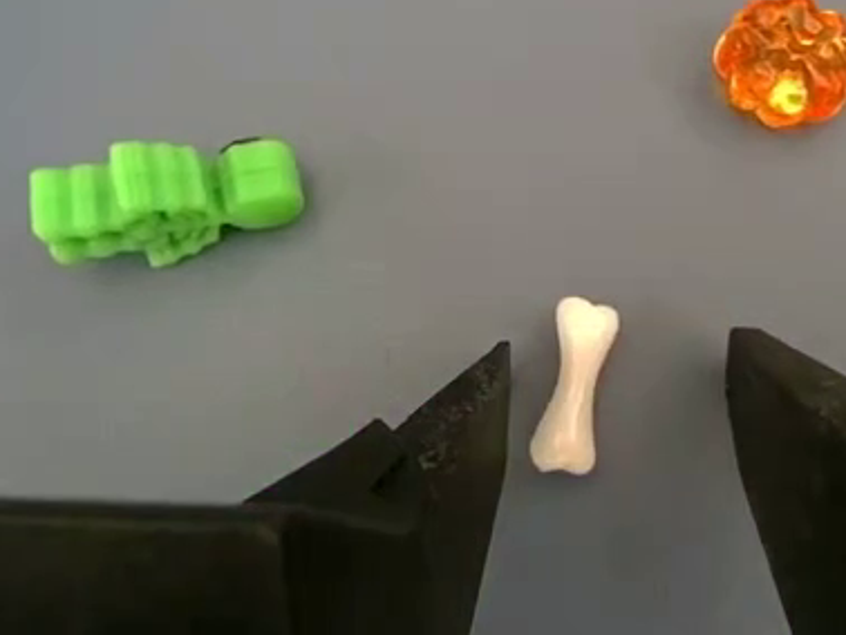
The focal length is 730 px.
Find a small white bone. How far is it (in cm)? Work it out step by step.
Pixel: (560, 448)
Opposite edges: (560, 467), (590, 302)
Size in the image = sqrt((590 - 560)^2 + (467 - 302)^2) = 168 px
True size: about 2.3 cm
Depth = focal length * true size / size in the image = 730 * 2.3 / 168 = 10.0 cm
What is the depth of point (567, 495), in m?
0.100
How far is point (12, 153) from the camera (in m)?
0.109
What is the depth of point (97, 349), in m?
0.102
